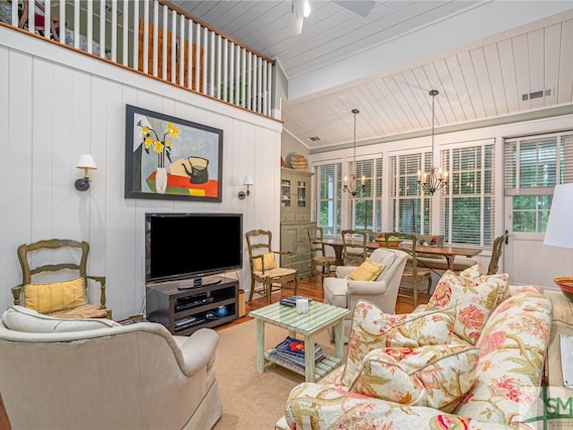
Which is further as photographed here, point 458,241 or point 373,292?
point 458,241

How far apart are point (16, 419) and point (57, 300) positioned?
1.44 m

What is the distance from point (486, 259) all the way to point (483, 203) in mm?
918

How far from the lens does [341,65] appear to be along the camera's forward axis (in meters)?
4.23

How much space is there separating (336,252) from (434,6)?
12.4ft

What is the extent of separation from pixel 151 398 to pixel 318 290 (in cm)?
379

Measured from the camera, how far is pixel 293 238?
580cm

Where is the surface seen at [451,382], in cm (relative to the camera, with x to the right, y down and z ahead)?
(53, 53, 93)

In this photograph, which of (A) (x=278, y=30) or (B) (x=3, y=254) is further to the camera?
(A) (x=278, y=30)

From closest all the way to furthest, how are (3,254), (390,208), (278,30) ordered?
(3,254) → (278,30) → (390,208)

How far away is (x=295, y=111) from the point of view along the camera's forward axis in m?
5.97

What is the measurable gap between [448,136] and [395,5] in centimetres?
273

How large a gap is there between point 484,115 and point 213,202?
14.9 feet

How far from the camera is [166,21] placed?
3413mm

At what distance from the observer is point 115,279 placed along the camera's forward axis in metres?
3.09

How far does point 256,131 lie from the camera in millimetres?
4408

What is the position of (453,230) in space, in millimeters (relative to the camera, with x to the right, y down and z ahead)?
(2980, 268, 5180)

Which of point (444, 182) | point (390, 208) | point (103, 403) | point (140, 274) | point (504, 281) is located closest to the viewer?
point (103, 403)

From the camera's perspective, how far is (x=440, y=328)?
128cm

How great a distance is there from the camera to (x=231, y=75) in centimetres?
410

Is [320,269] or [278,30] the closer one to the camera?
[278,30]

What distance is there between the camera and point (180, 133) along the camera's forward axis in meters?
3.52

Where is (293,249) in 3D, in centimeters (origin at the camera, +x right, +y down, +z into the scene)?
(15, 66, 575)
